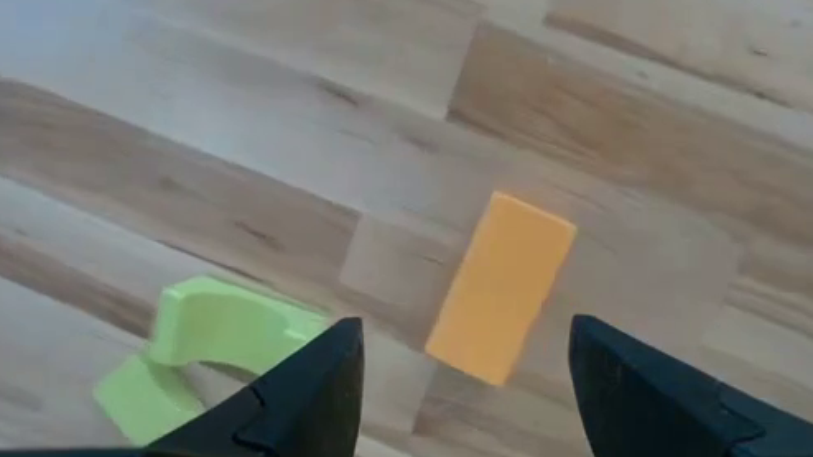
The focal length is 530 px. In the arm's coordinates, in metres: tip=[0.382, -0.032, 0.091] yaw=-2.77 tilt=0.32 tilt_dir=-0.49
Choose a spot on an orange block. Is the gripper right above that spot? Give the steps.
Orange block: pixel (522, 237)
Where the gripper would land: (500, 281)
Offset right in the image ≈ 0.007 m
Offset up in the image ≈ 0.015 m
Image right, in the arm's axes = (cos(yaw), sin(yaw)) = (cos(-2.77), sin(-2.77)) = (-0.932, -0.363)
Image up, in the arm's axes = (-sin(yaw), cos(yaw)) = (0.363, -0.932)
Move = offset right · image right + offset up · image up = 0.007 · (-0.932, -0.363) + 0.015 · (0.363, -0.932) = (-0.001, -0.017) m
Target = tip + move = (0.382, -0.032) + (-0.001, -0.017) = (0.381, -0.049) m
Length of the move = √((-0.001)² + (-0.017)²) = 0.017 m
Lined up (within 0.02 m)? 0.017 < 0.02, so yes
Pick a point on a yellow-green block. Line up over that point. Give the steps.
Yellow-green block: pixel (145, 396)
Where the gripper would land: (500, 281)
Offset right in the image ≈ -0.146 m
Offset up in the image ≈ -0.056 m
Image right, in the arm's axes = (cos(yaw), sin(yaw)) = (cos(-2.77), sin(-2.77)) = (-0.932, -0.363)
Image up, in the arm's axes = (-sin(yaw), cos(yaw)) = (0.363, -0.932)
Move = offset right · image right + offset up · image up = -0.146 · (-0.932, -0.363) + (-0.056) · (0.363, -0.932) = (0.116, 0.105) m
Target = tip + move = (0.382, -0.032) + (0.116, 0.105) = (0.498, 0.073) m
Length of the move = √(0.116² + 0.105²) = 0.156 m
Lined up to begin with (within 0.02 m)? 0.156 ≥ 0.02, so no
